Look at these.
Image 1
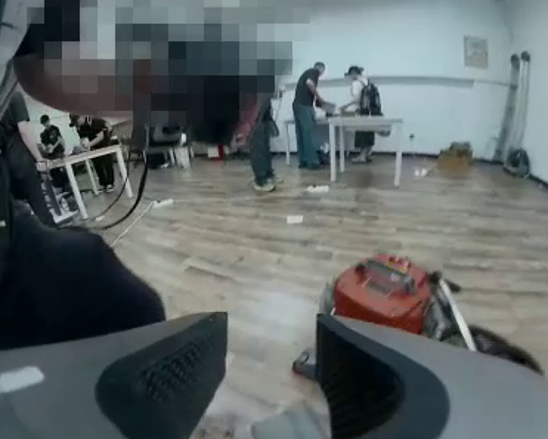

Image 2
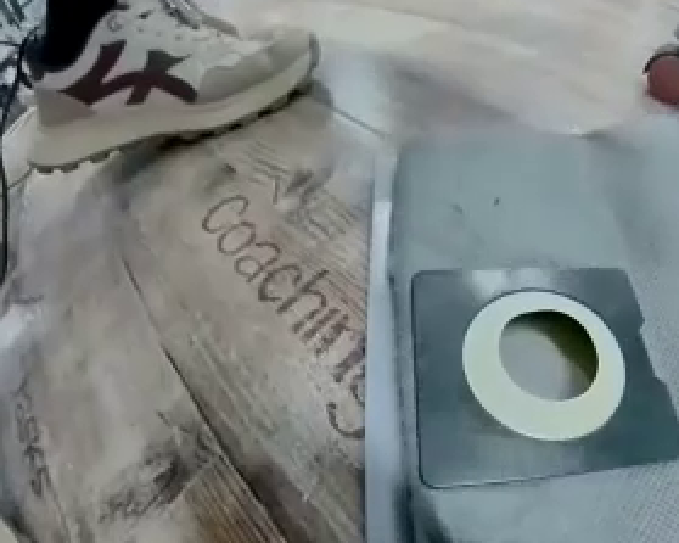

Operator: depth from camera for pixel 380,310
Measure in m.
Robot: Pixel 380,310 sits 0.18 metres from the camera.
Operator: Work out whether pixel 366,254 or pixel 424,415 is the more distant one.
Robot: From the camera's viewpoint, the farther of pixel 366,254 and pixel 424,415 is pixel 366,254.
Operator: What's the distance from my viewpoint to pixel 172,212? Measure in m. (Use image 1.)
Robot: Pixel 172,212 is at a depth of 2.19 metres.
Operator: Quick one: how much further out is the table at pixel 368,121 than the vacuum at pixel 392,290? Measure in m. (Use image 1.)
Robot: Measured from the camera, the table at pixel 368,121 sits behind the vacuum at pixel 392,290 by 1.69 metres.
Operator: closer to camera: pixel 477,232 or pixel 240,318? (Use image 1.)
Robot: Out of pixel 477,232 and pixel 240,318, closest to the camera is pixel 240,318.
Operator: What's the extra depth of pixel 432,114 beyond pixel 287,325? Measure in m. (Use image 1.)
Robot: From the viewpoint, pixel 432,114 is farther than pixel 287,325 by approximately 2.36 metres.
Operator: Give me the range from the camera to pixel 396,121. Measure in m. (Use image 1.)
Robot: Relative to the camera, pixel 396,121 sits at a depth of 2.01 metres.
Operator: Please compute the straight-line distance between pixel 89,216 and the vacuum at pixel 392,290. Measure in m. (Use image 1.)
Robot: Pixel 89,216 and the vacuum at pixel 392,290 sit about 3.20 metres from each other.
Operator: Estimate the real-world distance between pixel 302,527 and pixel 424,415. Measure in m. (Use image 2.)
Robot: The 3D distance between pixel 302,527 and pixel 424,415 comes to 0.07 metres.
